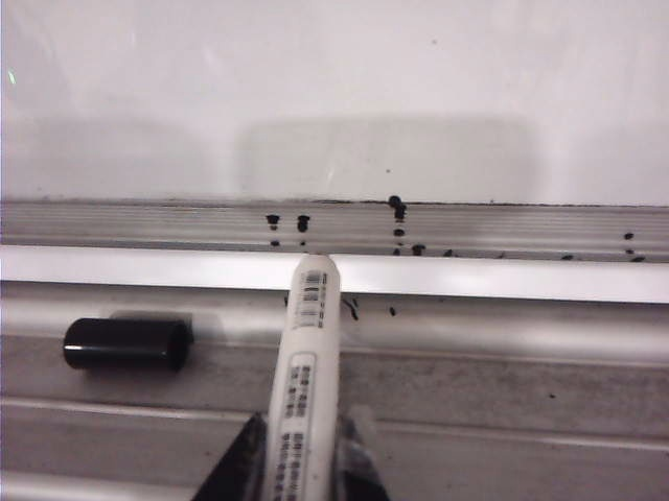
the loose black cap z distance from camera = 13.8 centimetres
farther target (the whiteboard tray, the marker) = the whiteboard tray
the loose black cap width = 1.3 centimetres
